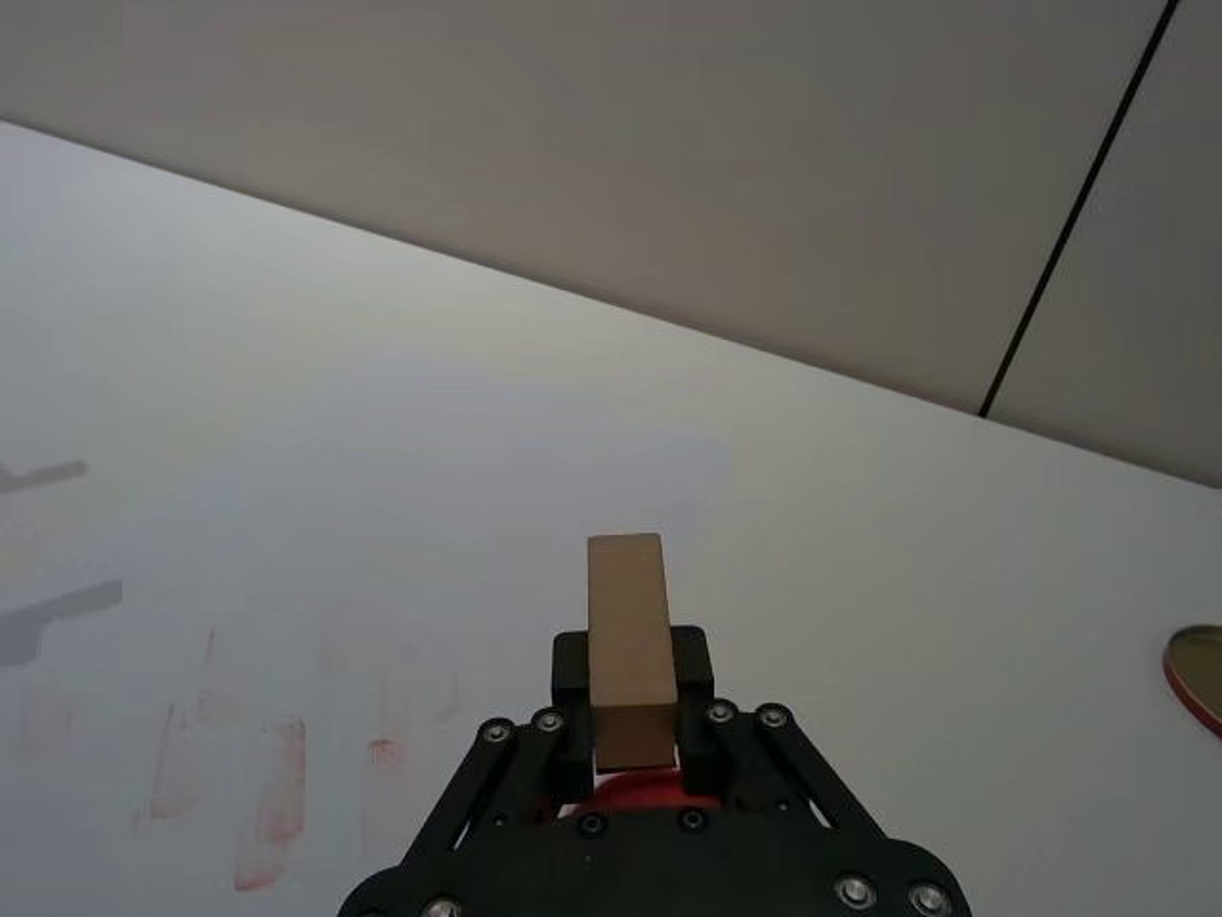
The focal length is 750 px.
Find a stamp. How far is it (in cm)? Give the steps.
Position in the image: (631, 640)
Edge pixels: (624, 536), (638, 770)
Apparent size = sqrt((638 - 624)^2 + (770 - 536)^2) = 234 px
True size ≈ 5.1 cm
Distance = focal length * true size / apparent size = 750 * 5.1 / 234 = 16.3 cm
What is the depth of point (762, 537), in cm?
33.6
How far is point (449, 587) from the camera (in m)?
0.29
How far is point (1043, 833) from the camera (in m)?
0.24
